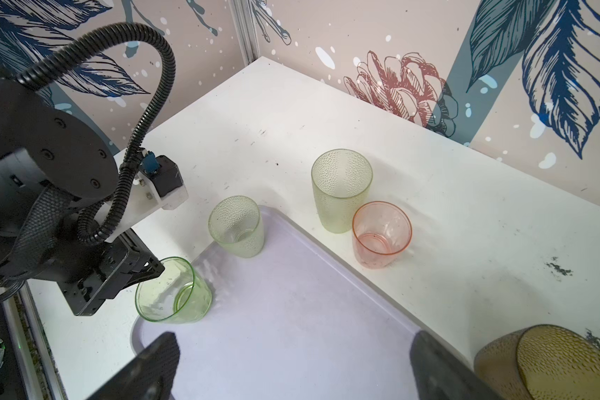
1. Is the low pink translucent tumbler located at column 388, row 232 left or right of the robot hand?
Right
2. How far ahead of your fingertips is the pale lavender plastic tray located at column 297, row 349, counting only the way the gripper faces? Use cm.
About 13.8 cm
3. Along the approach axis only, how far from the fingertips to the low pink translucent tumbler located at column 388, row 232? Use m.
About 0.239 m
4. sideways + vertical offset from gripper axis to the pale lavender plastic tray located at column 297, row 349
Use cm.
0.5 cm right / 20.8 cm down
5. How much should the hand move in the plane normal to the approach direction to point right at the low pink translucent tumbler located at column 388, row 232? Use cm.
14.3 cm right / 10.4 cm down
